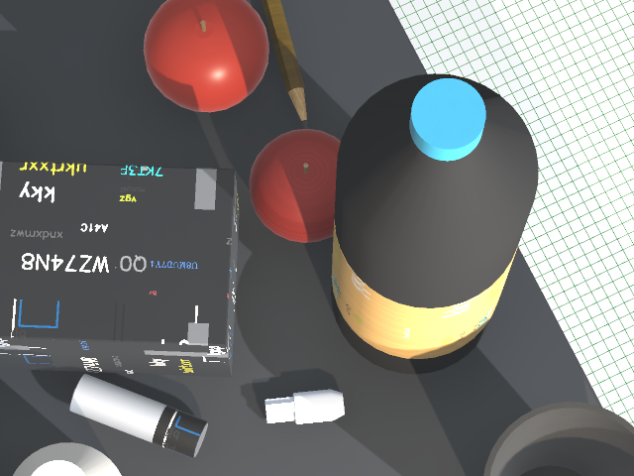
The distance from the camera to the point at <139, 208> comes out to 112 cm.
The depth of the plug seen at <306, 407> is 117 cm.
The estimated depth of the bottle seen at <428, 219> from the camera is 94 cm.
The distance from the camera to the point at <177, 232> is 112 cm.
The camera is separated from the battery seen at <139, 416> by 116 cm.
